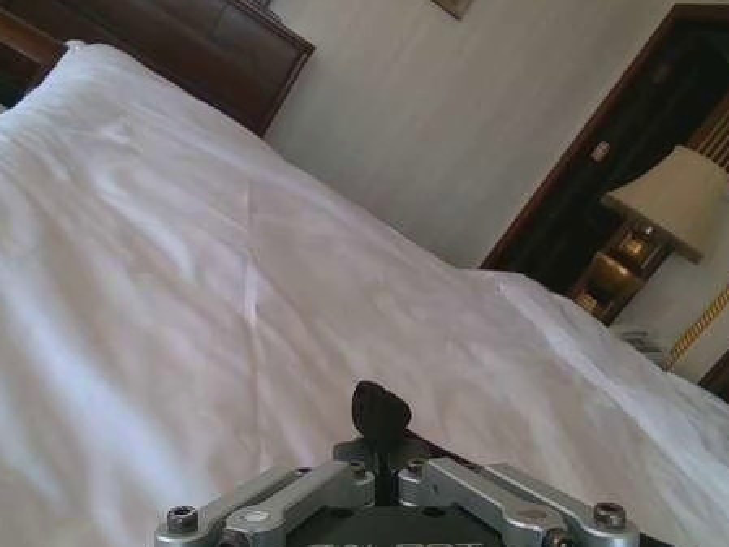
Give the 3D distance separating the surface at (x=114, y=536) and the surface at (x=4, y=127). (in feet)
Answer:
1.8 feet.
What is the Euclidean distance between the surface at (x=512, y=159) and the surface at (x=88, y=10)? (in feet)
Answer:
7.5 feet.
depth check: the surface at (x=4, y=127) vs the surface at (x=114, y=536), which is farther
Answer:
The surface at (x=4, y=127).
Is it the case that the surface at (x=93, y=49) is closer to the camera than the surface at (x=687, y=320)? Yes or no?
Answer:
Yes.
Compute the norm of the vector from the surface at (x=687, y=320) to the surface at (x=93, y=49). (in feet)
Answer:
7.2 feet.
Of the surface at (x=512, y=159) and the surface at (x=104, y=521), which has the smaller depth?
Answer:
The surface at (x=104, y=521).
What distance separates the surface at (x=88, y=10) from the camera? (in feet)
Answer:
8.4 feet.
